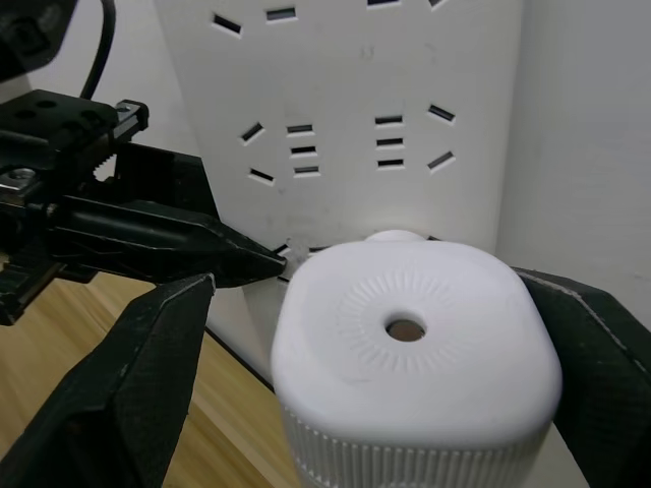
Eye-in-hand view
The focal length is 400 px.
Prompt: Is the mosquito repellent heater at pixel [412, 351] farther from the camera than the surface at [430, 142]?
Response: No

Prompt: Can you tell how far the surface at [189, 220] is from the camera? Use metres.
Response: 0.127 metres from the camera.

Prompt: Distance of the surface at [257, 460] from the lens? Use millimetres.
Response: Depth: 329 millimetres.

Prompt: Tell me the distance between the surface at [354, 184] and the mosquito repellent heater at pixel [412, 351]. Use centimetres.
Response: I'd say 5.5 centimetres.

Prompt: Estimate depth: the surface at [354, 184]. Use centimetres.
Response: It's roughly 11.4 centimetres from the lens.

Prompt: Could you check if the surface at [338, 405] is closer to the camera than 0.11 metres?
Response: Yes

